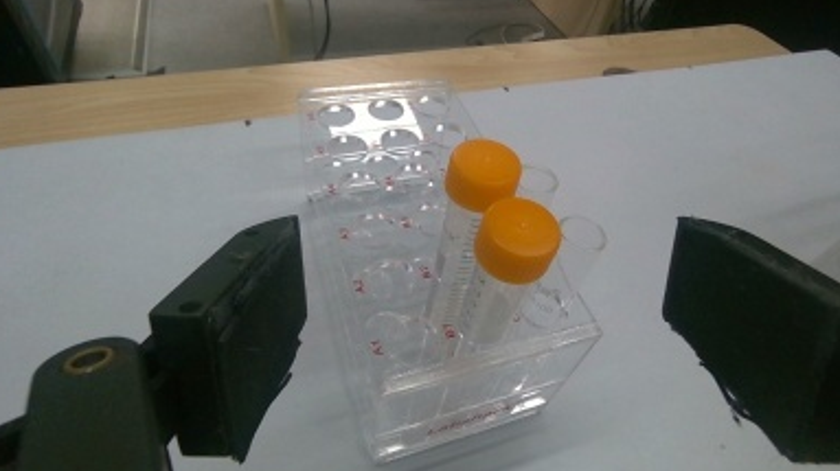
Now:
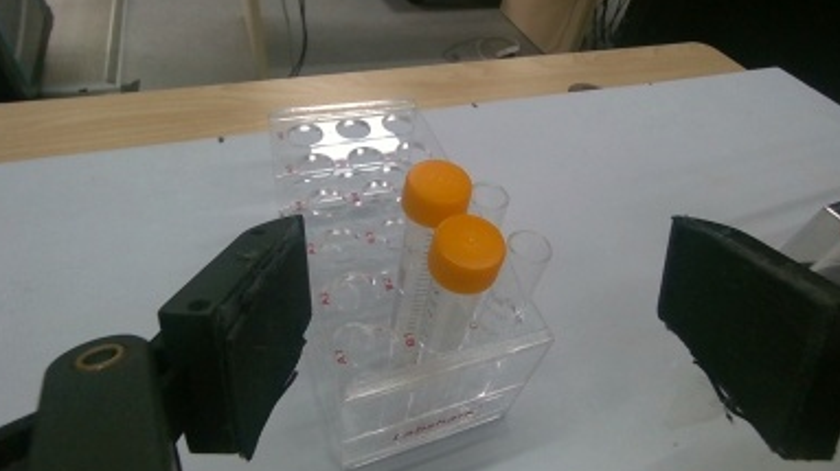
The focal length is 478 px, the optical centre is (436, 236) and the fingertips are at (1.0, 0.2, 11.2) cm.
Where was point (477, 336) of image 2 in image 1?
[519, 329]
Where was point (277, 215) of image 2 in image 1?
[304, 200]
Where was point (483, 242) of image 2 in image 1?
[537, 227]
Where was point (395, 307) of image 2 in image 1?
[431, 297]
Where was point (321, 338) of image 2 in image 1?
[351, 327]
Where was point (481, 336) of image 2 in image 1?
[523, 329]
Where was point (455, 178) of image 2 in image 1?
[503, 158]
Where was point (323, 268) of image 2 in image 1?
[355, 254]
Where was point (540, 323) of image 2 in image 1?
[587, 316]
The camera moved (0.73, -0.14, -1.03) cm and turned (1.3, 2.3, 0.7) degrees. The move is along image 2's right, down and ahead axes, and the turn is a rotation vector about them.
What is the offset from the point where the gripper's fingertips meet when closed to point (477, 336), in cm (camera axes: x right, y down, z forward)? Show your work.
Match in image 1: (519, 329)
Lens distortion: small
Corrected for the turn = (519, 329) rotated by (-1.3, -2.3, -0.7) degrees = (501, 339)
Shift in x = 501 - 477 = 24 px
Pixels from centre = 501 - 436 = 65 px
Depth = (focal length * move right - pixels from centre * move ahead) / shift = (478 * 0.73 - 65 * (-1.03)) / 24 = (348.94 - (-66.95)) / 24 = 415.89 / 24 = 17.3 cm
Right of the camera = (x - centre x) * depth / focal length = (477 - 436) * 17.3 / 478 = 1.5 cm
Down from the camera = (y - centre y) * depth / focal length = (336 - 236) * 17.3 / 478 = 3.6 cm
From the fingertips = (right, down, depth) - fingertips = (1.5, 3.6, 17.3) - (1.0, 0.2, 11.2) = (0.5, 3.4, 6.1) cm
Would closing now pinch that exact spot? no
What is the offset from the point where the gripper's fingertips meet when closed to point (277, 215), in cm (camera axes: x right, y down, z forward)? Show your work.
Match in image 1: (304, 200)
Lens distortion: small
Corrected for the turn = (304, 200) rotated by (-1.3, -2.3, -0.7) degrees = (283, 212)
Shift in x = 283 - 277 = 6 px, too small to triangulate
Depth ≈ 28.8 cm
Right of the camera = (x - centre x) * depth / focal length = (277 - 436) * 28.8 / 478 = -9.6 cm
Down from the camera = (y - centre y) * depth / focal length = (215 - 236) * 28.8 / 478 = -1.3 cm
From the fingertips = (right, down, depth) - fingertips = (-9.6, -1.3, 28.8) - (1.0, 0.2, 11.2) = (-10.6, -1.5, 17.6) cm
Would closing now pinch that exact spot? no
